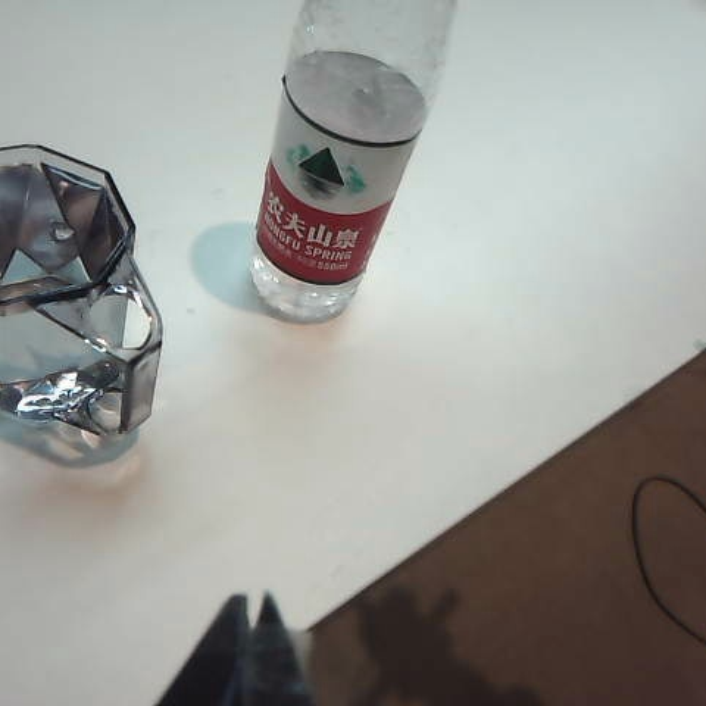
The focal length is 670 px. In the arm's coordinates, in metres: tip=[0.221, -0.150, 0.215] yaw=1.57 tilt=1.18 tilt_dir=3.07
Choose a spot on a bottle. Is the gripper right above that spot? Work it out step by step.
Bottle: at (365, 58)
Spot straight below the gripper: below the image
Gap right in the image ~ 0.030 m
Gap up in the image ~ 0.226 m
Image right, in the arm's axes = (cos(yaw), sin(yaw)) = (cos(1.57), sin(1.57)) = (0.001, 1.000)
Image up, in the arm's axes = (-sin(yaw), cos(yaw)) = (-1.000, 0.001)
Move = gap right * image right + gap up * image up = 0.030 * (0.001, 1.000) + 0.226 * (-1.000, 0.001) = (-0.226, 0.030) m
Goal = tip + move = (0.221, -0.150) + (-0.226, 0.030) = (-0.005, -0.120) m
Distance to move = sqrt((-0.226)**2 + 0.030**2) = 0.228 m
Lined up (within 0.02 m)? 0.228 >= 0.02, so no
